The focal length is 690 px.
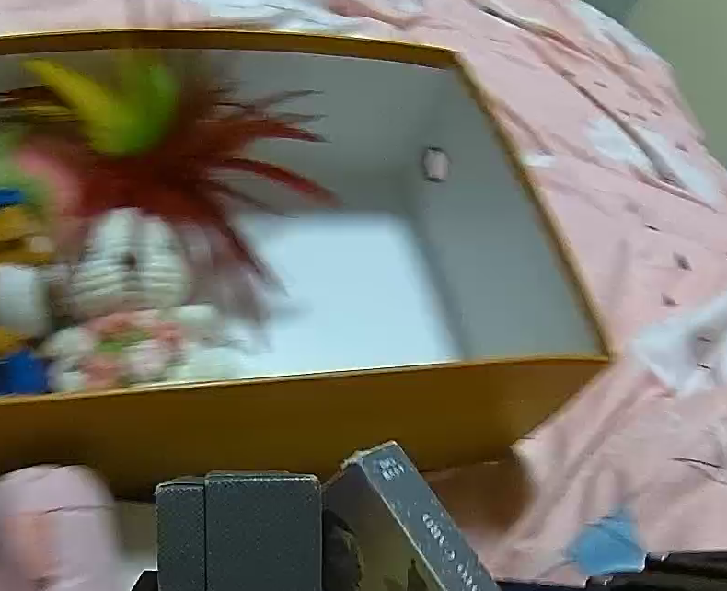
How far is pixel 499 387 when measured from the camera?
28.9cm

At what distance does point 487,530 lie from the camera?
0.345m

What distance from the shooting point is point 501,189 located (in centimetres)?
37.8

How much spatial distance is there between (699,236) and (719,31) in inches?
79.33

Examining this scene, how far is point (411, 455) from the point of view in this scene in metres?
0.327

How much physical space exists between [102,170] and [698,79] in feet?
8.172

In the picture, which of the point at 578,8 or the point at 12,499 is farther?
the point at 578,8

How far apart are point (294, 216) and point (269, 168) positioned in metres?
0.098

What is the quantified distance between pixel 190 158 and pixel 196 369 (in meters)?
0.110

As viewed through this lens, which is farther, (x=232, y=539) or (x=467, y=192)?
(x=467, y=192)

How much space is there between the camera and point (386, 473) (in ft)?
0.574

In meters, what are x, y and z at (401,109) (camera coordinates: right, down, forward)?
(0.026, -0.118, 0.424)

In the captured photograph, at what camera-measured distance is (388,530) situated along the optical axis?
170 millimetres

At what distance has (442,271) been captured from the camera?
44.3cm

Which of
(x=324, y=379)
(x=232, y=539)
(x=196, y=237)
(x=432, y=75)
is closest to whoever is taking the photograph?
(x=232, y=539)

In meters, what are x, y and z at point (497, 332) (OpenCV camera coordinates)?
(0.077, 0.019, 0.389)

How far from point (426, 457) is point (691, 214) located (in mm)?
525

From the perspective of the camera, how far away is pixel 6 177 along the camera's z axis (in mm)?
308

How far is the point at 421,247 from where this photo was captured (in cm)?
45.9

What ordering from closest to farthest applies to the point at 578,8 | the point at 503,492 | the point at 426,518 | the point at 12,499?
the point at 426,518, the point at 12,499, the point at 503,492, the point at 578,8

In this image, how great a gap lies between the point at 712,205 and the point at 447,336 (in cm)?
56.6

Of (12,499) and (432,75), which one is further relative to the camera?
(432,75)

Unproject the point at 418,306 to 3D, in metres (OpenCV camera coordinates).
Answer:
(0.034, 0.006, 0.429)
